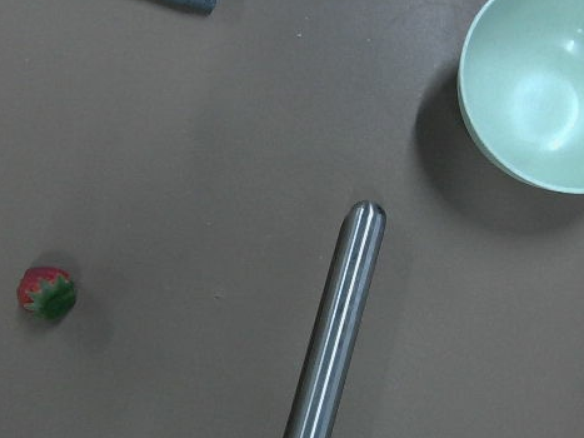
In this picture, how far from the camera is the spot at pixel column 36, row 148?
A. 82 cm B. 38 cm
B
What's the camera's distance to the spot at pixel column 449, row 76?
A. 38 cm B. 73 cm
A
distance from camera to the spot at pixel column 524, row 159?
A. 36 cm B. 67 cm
A
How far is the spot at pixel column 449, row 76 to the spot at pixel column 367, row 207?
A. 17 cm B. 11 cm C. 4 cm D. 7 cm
B
